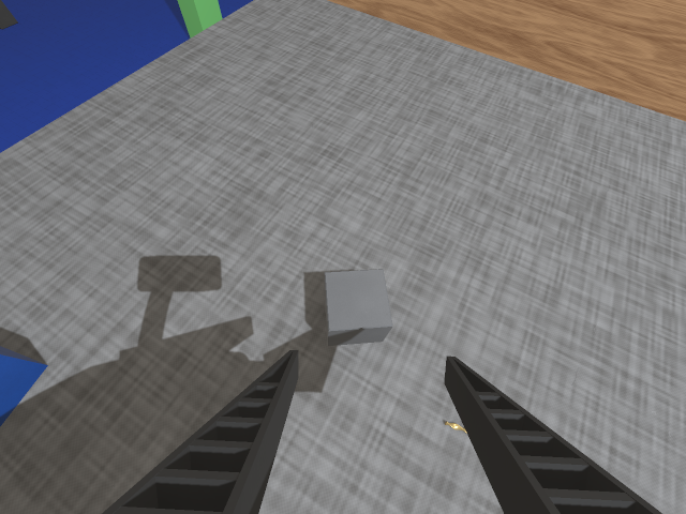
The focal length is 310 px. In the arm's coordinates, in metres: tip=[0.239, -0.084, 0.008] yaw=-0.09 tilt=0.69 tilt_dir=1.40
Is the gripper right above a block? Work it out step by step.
Block: pixel (356, 306)
Going straight down, the gripper lands at: (352, 391)
Gap right in the picture ~ -0.001 m
Gap up in the picture ~ 0.049 m
Picture right, in the arm's axes = (cos(yaw), sin(yaw)) = (cos(-0.09), sin(-0.09)) = (0.996, -0.090)
Picture up, in the arm's axes = (-sin(yaw), cos(yaw)) = (0.090, 0.996)
Move = gap right * picture right + gap up * picture up = -0.001 * (0.996, -0.090) + 0.049 * (0.090, 0.996) = (0.003, 0.049) m
Goal = tip + move = (0.239, -0.084) + (0.003, 0.049) = (0.242, -0.035) m
Length of the move = sqrt(0.003**2 + 0.049**2) = 0.049 m
Lined up (within 0.02 m)? 0.049 >= 0.02, so no
